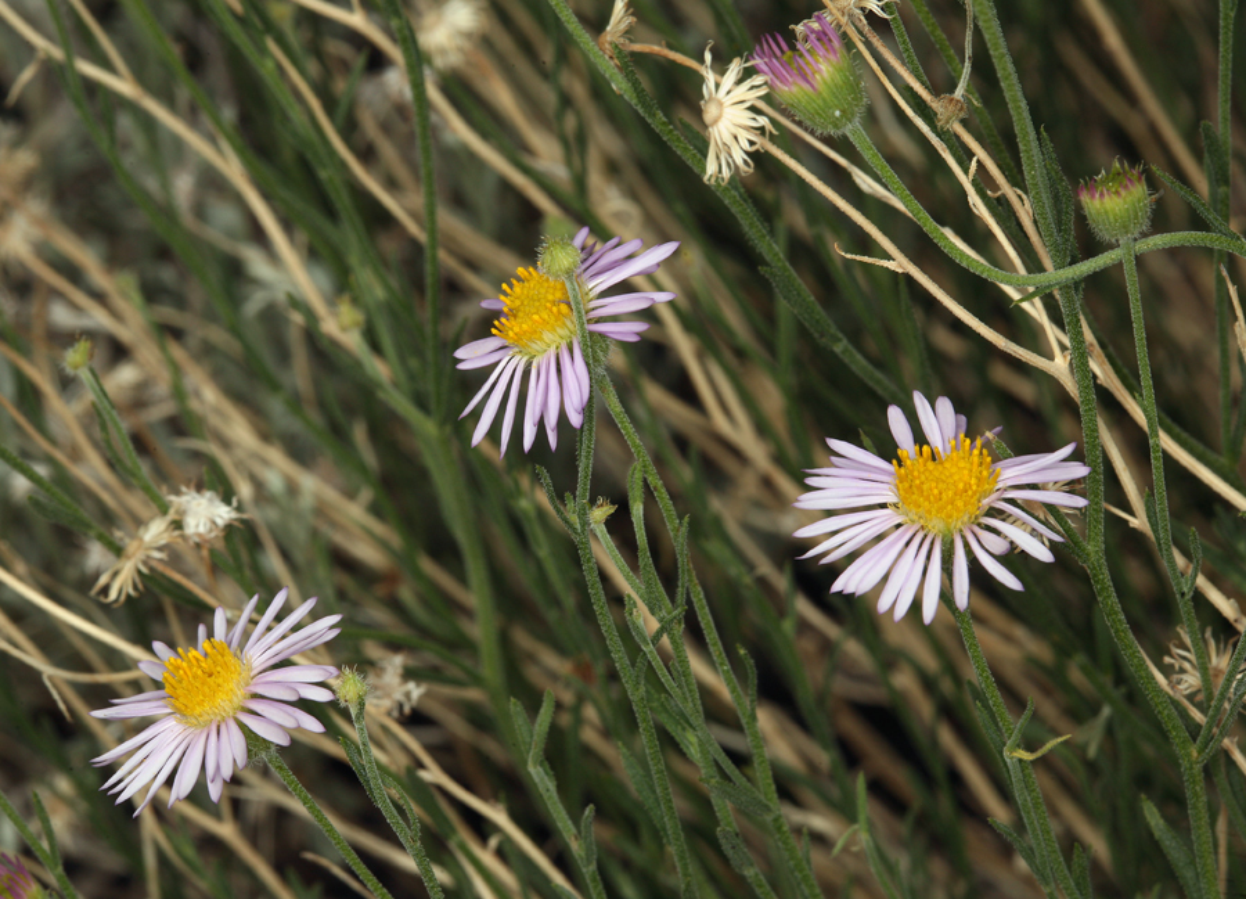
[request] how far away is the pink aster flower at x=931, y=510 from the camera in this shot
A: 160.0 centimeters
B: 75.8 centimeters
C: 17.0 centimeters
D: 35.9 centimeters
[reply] C: 17.0 centimeters
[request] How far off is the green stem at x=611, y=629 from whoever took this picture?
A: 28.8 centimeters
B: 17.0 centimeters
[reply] B: 17.0 centimeters
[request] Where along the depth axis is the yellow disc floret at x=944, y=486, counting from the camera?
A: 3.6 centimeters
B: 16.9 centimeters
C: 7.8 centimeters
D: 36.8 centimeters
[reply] B: 16.9 centimeters
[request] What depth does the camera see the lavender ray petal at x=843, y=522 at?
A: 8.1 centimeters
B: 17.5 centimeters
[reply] B: 17.5 centimeters
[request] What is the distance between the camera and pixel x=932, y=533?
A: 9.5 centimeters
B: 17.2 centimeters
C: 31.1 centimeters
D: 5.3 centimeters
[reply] B: 17.2 centimeters
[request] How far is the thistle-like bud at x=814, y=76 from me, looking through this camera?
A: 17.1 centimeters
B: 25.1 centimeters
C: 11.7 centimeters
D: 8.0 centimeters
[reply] A: 17.1 centimeters
